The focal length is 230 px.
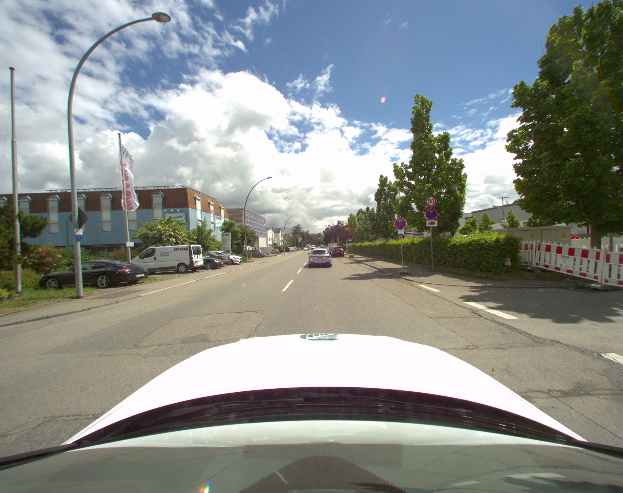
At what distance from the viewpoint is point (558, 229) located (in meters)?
10.8

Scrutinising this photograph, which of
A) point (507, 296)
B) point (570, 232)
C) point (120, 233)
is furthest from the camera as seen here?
point (120, 233)

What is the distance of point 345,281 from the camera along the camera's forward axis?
34.1 ft

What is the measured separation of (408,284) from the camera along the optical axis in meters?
9.35

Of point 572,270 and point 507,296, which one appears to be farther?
point 572,270

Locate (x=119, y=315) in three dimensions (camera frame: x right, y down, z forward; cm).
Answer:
(-515, 181, 611)

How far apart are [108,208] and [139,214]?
465 centimetres

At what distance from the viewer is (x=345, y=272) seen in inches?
552

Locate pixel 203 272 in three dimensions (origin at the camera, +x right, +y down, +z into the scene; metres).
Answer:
(-8.41, 2.00, 17.43)

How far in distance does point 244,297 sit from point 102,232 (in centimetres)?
3904

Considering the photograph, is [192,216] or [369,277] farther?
[192,216]

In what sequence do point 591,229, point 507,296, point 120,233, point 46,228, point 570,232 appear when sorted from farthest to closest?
1. point 120,233
2. point 570,232
3. point 46,228
4. point 591,229
5. point 507,296

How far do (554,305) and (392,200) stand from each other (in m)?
19.1

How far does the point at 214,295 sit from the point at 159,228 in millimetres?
17944

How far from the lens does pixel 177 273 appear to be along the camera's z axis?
16.9 m

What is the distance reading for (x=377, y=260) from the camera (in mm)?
23007

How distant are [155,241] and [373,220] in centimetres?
2166

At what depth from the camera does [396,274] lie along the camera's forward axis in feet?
39.0

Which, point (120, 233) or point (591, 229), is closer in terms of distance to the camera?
point (591, 229)

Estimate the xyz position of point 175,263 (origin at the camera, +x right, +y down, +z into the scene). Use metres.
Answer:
(-9.74, 1.27, 16.15)

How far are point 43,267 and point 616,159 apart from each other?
79.9 ft

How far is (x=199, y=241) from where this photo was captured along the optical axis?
89.7 ft

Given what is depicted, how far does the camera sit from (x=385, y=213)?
75.2 ft
